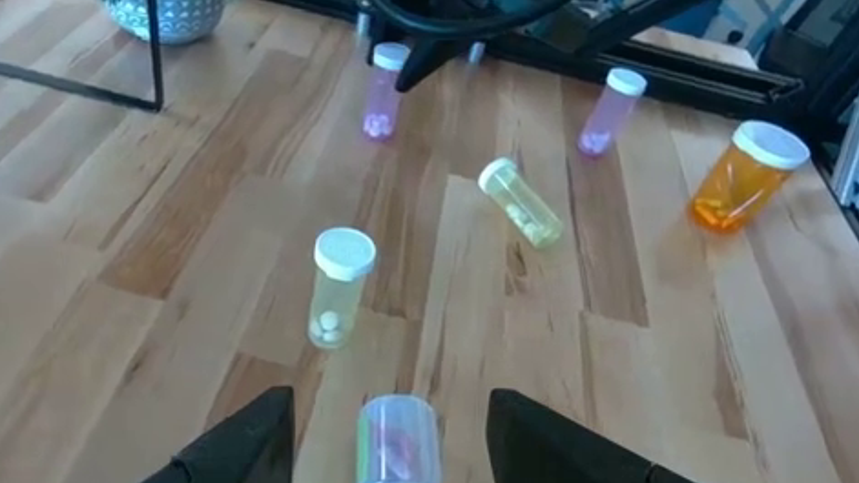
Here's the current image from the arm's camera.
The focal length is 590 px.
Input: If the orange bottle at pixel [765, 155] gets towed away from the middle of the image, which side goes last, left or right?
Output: Left
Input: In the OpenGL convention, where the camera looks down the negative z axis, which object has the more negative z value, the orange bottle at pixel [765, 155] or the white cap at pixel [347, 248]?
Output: The orange bottle
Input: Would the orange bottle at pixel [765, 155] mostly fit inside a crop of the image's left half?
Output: No
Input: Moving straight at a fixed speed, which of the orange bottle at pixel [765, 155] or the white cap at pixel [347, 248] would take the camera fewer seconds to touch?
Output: The white cap
